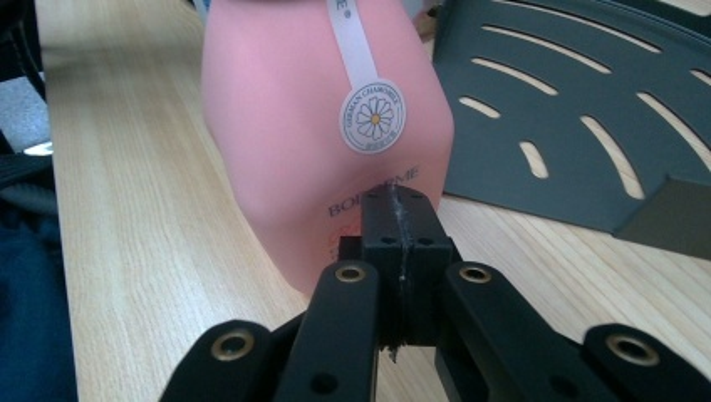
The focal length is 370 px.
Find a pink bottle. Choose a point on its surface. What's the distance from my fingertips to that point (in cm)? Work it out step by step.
Where the fingertips would meet: at (383, 221), depth ≈ 11.2 cm
Pink bottle: at (329, 114), depth ≈ 9.0 cm
Ahead = object depth − fingertip depth = 9.0 − 11.2 = -2.2 cm
Right of the fingertips ≈ -1.5 cm
Down from the fingertips ≈ -2.8 cm
Distance = √(ahead² + right² + down²) = √((-2.2)² + (-1.5)² + (-2.8)²) = 3.9 cm
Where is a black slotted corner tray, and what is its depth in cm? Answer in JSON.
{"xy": [644, 41], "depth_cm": 23.3}
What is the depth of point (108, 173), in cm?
20.1
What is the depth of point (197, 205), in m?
0.183
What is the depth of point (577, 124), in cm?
19.4
